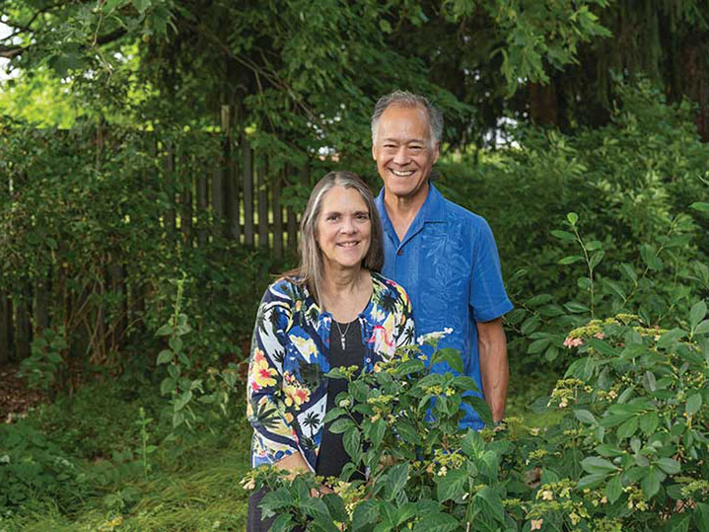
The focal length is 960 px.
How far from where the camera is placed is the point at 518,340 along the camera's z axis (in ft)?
10.0

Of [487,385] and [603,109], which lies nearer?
[487,385]

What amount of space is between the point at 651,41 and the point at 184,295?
19.1ft

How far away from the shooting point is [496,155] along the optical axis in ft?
28.9

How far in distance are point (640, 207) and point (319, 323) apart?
15.9ft

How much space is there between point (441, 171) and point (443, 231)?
16.8 feet

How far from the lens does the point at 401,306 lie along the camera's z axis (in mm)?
2492

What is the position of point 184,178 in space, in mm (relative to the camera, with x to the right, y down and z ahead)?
(-1253, -648, 7064)

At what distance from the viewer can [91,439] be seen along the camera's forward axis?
19.6 ft

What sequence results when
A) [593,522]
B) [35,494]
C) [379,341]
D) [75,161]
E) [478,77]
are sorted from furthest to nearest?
1. [478,77]
2. [75,161]
3. [35,494]
4. [379,341]
5. [593,522]

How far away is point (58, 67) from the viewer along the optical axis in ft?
12.6

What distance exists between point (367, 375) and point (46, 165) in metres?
4.76

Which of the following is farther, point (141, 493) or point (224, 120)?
point (224, 120)

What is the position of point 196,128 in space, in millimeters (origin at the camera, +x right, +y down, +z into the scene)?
(-1171, -1017, 7095)

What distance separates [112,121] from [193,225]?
1020 mm

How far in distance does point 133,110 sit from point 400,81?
84.0 inches

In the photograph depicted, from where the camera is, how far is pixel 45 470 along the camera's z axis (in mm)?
5165

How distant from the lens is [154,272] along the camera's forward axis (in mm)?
6482

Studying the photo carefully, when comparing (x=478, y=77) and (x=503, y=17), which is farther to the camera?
(x=478, y=77)

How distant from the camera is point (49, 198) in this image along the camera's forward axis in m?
6.14

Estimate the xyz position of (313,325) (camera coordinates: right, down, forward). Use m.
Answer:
(-0.10, 0.15, 2.42)

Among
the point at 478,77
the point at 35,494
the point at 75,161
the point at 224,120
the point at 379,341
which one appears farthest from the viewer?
the point at 478,77

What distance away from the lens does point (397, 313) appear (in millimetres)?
2475
